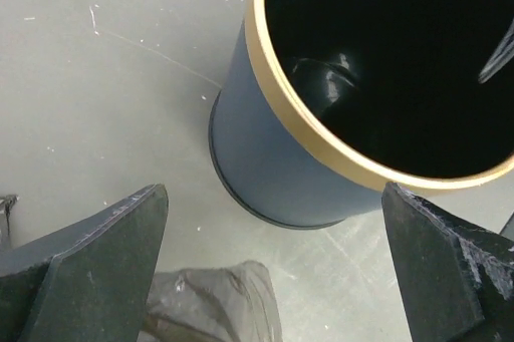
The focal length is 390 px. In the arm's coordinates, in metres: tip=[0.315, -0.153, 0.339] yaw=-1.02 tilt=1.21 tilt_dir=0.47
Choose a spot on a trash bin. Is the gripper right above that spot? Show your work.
Trash bin: pixel (381, 4)
Where the gripper would land: (218, 250)
Error right in the picture ≈ 0.137 m
Error up in the picture ≈ 0.221 m
Picture right, in the arm's axes = (cos(yaw), sin(yaw)) = (cos(-1.02), sin(-1.02)) = (0.523, -0.852)
Picture up, in the arm's axes = (-sin(yaw), cos(yaw)) = (0.852, 0.523)
Move = error right × picture right + error up × picture up = 0.137 × (0.523, -0.852) + 0.221 × (0.852, 0.523) = (0.260, -0.001) m
Goal = tip + move = (0.315, -0.153) + (0.260, -0.001) = (0.575, -0.154) m
Distance to move = √(0.260² + (-0.001)²) = 0.260 m
Lined up (within 0.02 m)? 0.260 ≥ 0.02, so no
